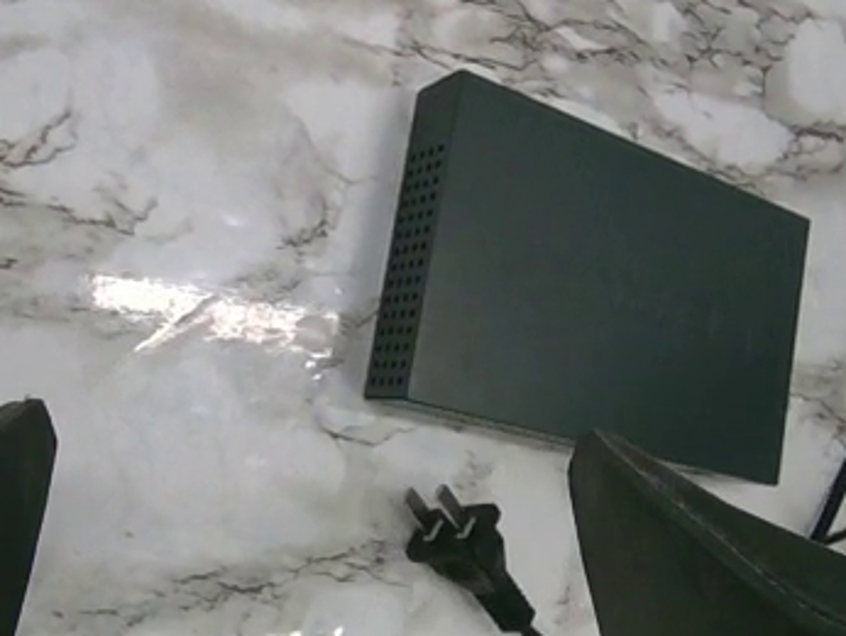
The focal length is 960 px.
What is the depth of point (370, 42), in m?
0.295
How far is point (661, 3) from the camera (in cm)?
35.4
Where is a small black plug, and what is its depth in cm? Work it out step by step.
Position in the image: (458, 541)
Edges: (451, 580), (500, 517)
Apparent size = √((500 - 451)² + (580 - 517)²) = 80 px
Physical size ≈ 2.5 cm
Distance = focal length · physical size / apparent size = 960 · 2.5 / 80 = 30.0 cm
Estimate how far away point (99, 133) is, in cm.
25.4
